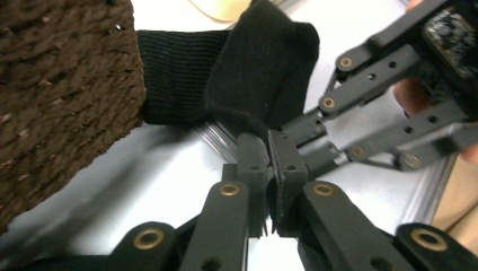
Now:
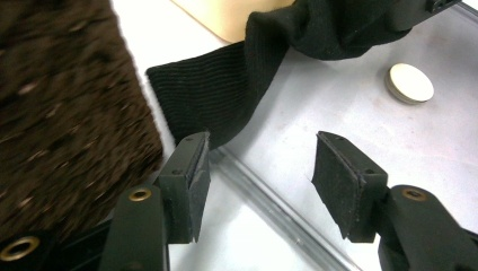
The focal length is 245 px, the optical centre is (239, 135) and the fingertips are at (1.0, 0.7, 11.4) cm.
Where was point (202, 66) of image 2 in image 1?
[190, 42]
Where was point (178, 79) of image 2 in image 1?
[164, 49]
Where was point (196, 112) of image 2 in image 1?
[173, 87]
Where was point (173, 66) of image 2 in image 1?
[162, 34]
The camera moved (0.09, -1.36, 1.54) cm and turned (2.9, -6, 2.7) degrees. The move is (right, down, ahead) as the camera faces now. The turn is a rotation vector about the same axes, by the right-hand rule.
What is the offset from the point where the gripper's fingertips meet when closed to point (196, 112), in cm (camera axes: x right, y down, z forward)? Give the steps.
In image 1: (173, 87)
Lens distortion: small
With the camera's turn undone = (173, 87) rotated by (-2.9, 6, -2.7) degrees = (198, 103)
Shift in y = 103 - 112 = -9 px, too small to triangulate
Depth by eye ~ 14.1 cm
Right of the camera = (x - centre x) * depth / focal length = (196 - 239) * 14.1 / 245 = -2.5 cm
Down from the camera = (y - centre y) * depth / focal length = (112 - 135) * 14.1 / 245 = -1.3 cm
Offset = (right, down, depth) - fingertips = (-2.5, -1.3, 14.1) - (1.0, 0.7, 11.4) = (-3.5, -2.0, 2.7) cm
Between the fingers? no
